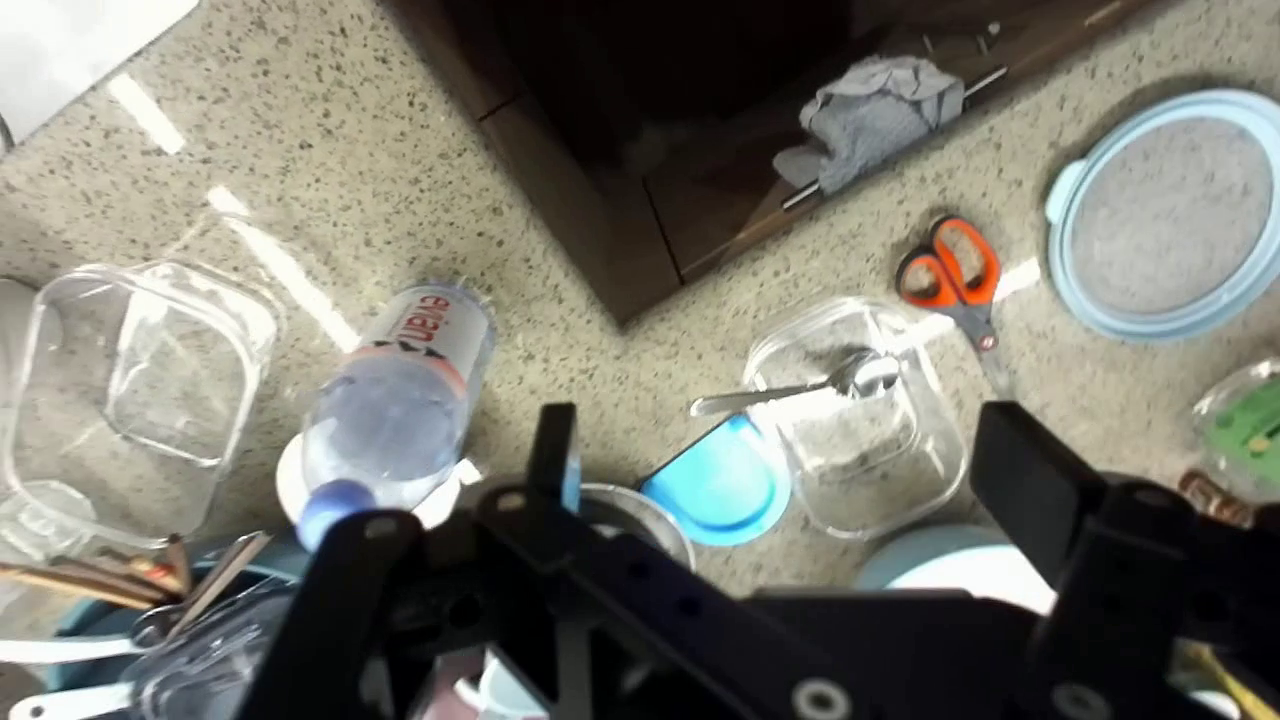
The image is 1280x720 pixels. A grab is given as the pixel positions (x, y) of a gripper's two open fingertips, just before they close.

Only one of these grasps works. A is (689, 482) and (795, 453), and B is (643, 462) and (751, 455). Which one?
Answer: A

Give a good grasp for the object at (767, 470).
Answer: [[786, 530], [835, 481]]

